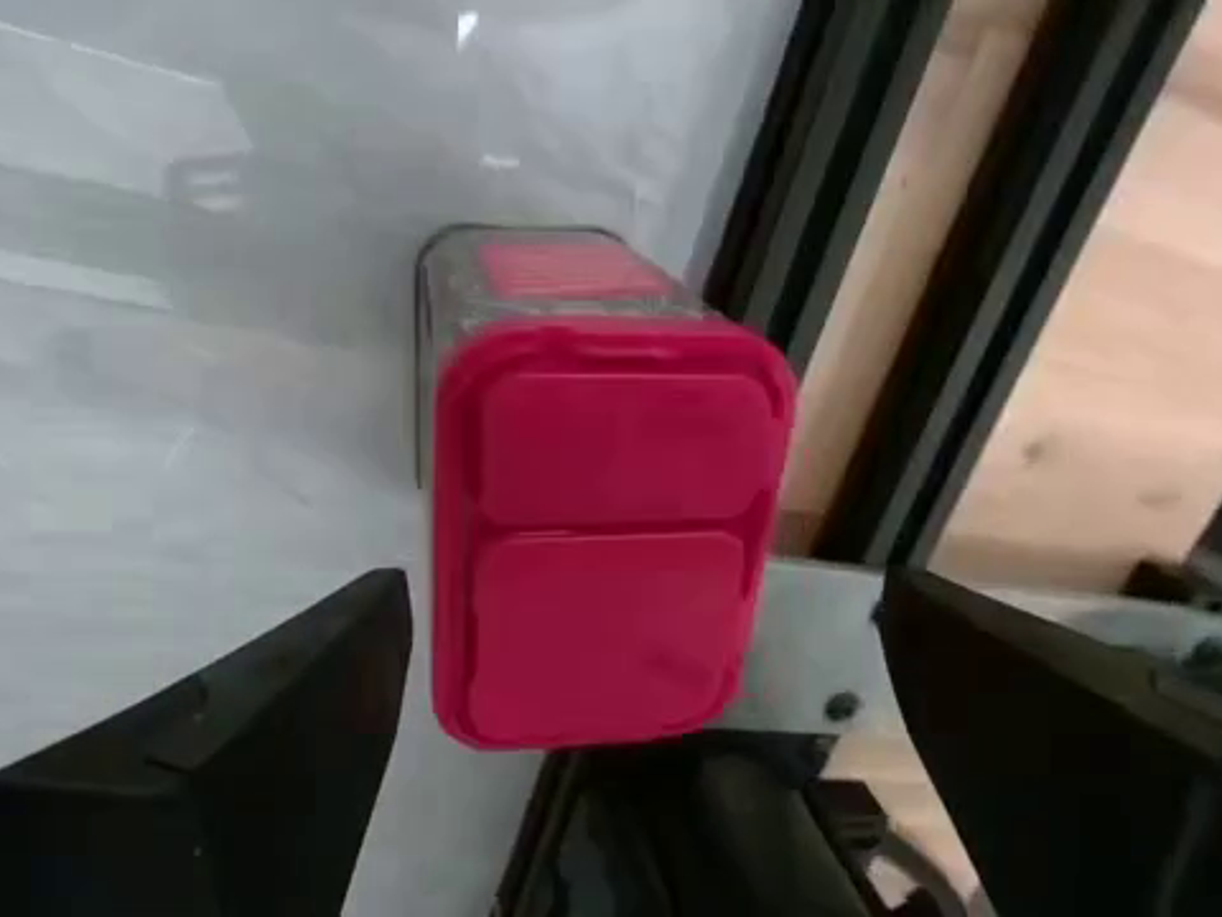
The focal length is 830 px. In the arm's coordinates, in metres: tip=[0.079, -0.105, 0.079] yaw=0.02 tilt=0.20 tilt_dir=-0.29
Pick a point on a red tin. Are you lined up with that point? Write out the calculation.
Red tin: pixel (599, 485)
Where the gripper would land: (640, 572)
Offset right in the image: about -0.007 m
Offset up in the image: about 0.013 m
Image right, in the arm's axes = (cos(yaw), sin(yaw)) = (cos(0.02), sin(0.02)) = (1.000, 0.020)
Image up, in the arm's axes = (-sin(yaw), cos(yaw)) = (-0.020, 1.000)
Move = offset right * image right + offset up * image up = -0.007 * (1.000, 0.020) + 0.013 * (-0.020, 1.000) = (-0.007, 0.013) m
New position = tip + move = (0.079, -0.105) + (-0.007, 0.013) = (0.072, -0.092) m
Length of the move = sqrt((-0.007)^2 + 0.013^2) = 0.015 m
Lined up (within 0.02 m)? 0.015 < 0.02, so yes
